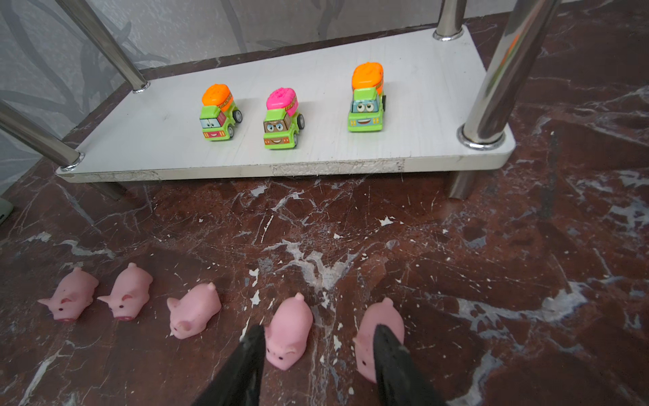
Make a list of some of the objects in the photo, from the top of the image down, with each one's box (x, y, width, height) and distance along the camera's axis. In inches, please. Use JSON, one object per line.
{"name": "white shelf rack", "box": [57, 27, 458, 156], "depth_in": 8.6}
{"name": "green toy truck", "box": [348, 63, 37, 69], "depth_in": 7.5}
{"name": "green toy truck", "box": [200, 84, 43, 57], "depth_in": 9.0}
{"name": "green toy truck", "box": [264, 88, 41, 61], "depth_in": 7.8}
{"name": "pink pig toy", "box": [97, 263, 56, 58], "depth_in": 8.6}
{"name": "pink pig toy", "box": [38, 267, 61, 55], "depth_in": 9.4}
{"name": "pink pig toy", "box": [167, 283, 55, 56], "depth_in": 7.7}
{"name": "pink pig toy", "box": [265, 293, 48, 77], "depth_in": 6.6}
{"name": "pink pig toy", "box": [353, 297, 52, 86], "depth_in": 6.4}

